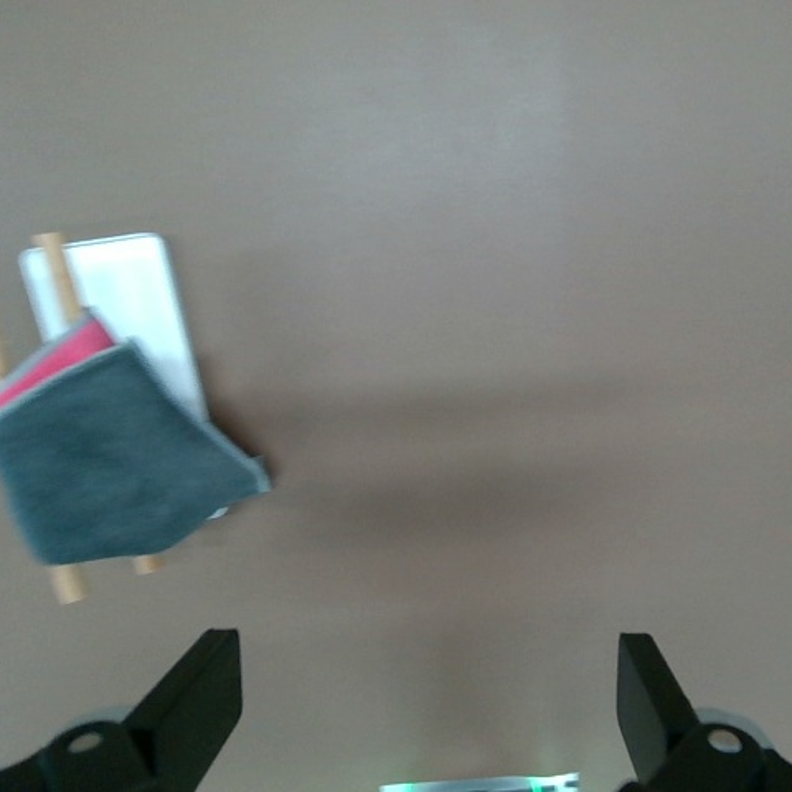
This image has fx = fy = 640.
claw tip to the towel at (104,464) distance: 354 millimeters
